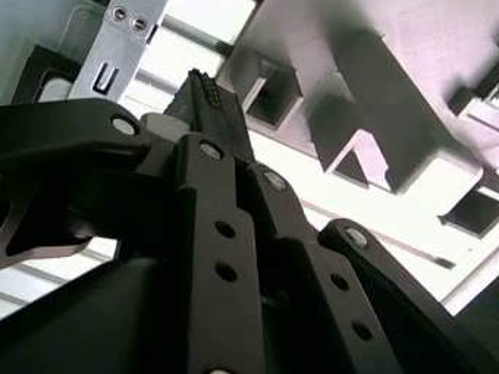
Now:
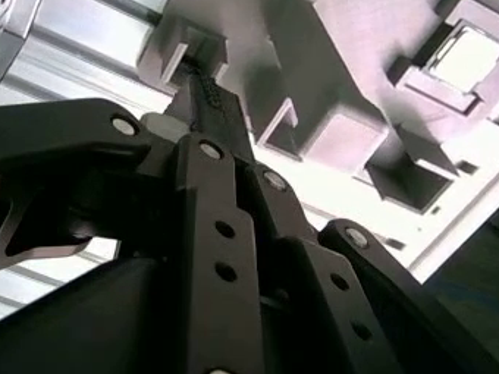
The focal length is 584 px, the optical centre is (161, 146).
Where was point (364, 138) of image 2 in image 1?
[460, 178]
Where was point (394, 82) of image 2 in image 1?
[456, 112]
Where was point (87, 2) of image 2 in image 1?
[162, 34]
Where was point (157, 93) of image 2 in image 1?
hidden
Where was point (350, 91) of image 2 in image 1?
[444, 135]
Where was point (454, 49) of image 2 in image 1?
out of view
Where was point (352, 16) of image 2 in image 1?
[418, 50]
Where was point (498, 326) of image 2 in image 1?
out of view
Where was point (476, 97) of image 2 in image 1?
out of view
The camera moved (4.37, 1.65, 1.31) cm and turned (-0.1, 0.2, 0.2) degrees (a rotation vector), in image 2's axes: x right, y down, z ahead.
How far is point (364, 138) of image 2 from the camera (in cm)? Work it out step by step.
In image 1: (460, 178)
Lens distortion: small
Corrected for the turn = (460, 178) rotated by (0.1, -0.2, -0.2) degrees = (458, 176)
Parallax in x = 458 - 364 = 94 px
Pixels from centre = 458 - 161 = 297 px
Depth = (focal length × move right - pixels from centre × move ahead) / parallax = (584 × 4.37 - 297 × 1.31) / 94 = (2552.08 - 389.07) / 94 = 2163.01 / 94 = 23.0 cm
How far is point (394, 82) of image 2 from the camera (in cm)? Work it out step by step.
In image 1: (456, 112)
Lens distortion: small
Corrected for the turn = (456, 112) rotated by (0.1, -0.2, -0.2) degrees = (453, 110)
Parallax in x = 453 - 394 = 59 px
Pixels from centre = 453 - 161 = 292 px
Depth = (focal length × move right - pixels from centre × move ahead) / parallax = (584 × 4.37 - 292 × 1.31) / 59 = (2552.08 - 382.52) / 59 = 2169.56 / 59 = 36.8 cm
